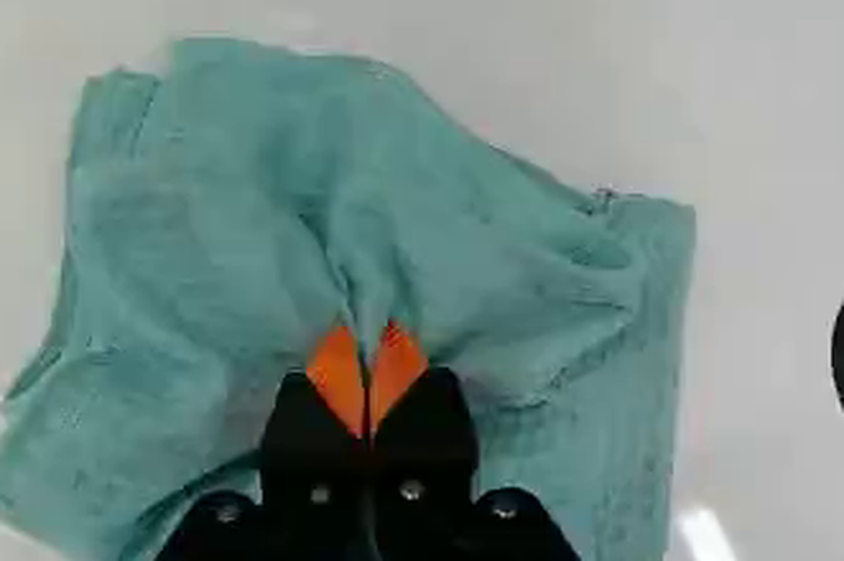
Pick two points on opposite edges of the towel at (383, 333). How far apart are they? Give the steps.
Physical size ≈ 19.8 cm
Edge pixels: (56, 295), (677, 368)
Size in the image = √((677 − 56)² + (368 − 295)²) = 625 px
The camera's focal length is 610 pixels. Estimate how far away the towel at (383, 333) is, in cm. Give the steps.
Depth = focal length × physical size ÷ size in the image = 610 × 19.8 ÷ 625 = 19.3 cm
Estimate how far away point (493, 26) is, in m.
0.256
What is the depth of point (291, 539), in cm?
11.8
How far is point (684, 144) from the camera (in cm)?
23.9
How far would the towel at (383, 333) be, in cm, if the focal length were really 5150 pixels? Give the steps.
Depth = focal length × physical size ÷ size in the image = 5150 × 19.8 ÷ 625 = 163.2 cm
